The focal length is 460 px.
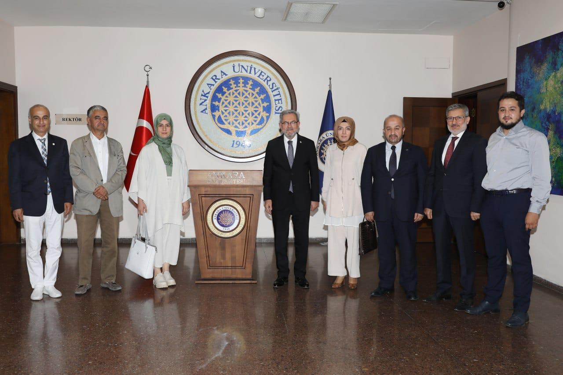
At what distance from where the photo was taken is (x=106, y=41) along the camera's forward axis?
6555mm

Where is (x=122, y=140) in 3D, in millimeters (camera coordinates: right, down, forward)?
(-2274, -673, 6645)

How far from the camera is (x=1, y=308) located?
3764 millimetres

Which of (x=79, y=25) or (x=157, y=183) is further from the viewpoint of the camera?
(x=79, y=25)

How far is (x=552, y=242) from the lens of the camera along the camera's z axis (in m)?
4.52

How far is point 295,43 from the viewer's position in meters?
6.73

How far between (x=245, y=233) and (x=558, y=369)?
8.96 feet

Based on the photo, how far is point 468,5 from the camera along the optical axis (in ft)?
18.3

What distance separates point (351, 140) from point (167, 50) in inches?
142

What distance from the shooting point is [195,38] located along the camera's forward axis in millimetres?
6637

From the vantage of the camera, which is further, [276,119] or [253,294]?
[276,119]

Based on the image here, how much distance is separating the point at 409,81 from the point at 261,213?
2951 millimetres

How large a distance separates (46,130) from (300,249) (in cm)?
253

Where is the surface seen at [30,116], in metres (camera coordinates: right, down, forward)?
(-2.17, -0.62, 4.02)

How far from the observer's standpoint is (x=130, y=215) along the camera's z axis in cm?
670

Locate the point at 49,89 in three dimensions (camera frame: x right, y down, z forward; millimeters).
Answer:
(-3259, -1386, 6539)

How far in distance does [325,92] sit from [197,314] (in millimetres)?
4165

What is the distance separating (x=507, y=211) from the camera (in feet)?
11.2

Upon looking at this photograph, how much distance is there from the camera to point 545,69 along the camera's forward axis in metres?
4.50

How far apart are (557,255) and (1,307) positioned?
4.98 m

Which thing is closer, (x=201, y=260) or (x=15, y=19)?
(x=201, y=260)
